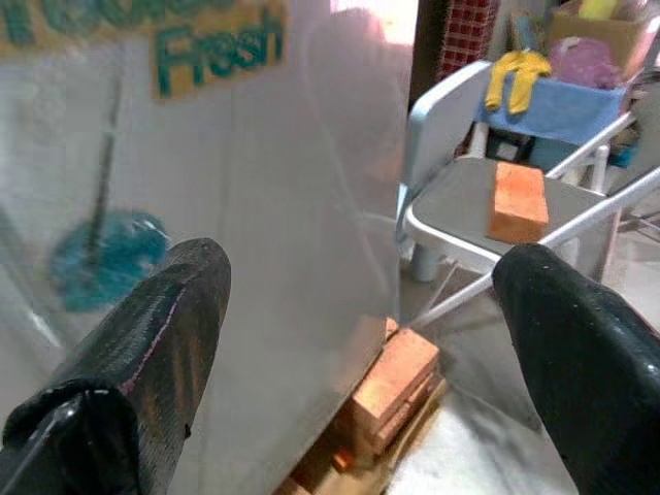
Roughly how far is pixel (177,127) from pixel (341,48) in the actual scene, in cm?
17.9

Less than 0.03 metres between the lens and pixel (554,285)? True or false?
false

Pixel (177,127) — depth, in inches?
10.1

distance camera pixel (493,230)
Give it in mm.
751

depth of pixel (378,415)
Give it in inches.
27.6

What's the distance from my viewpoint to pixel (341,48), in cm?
36.3

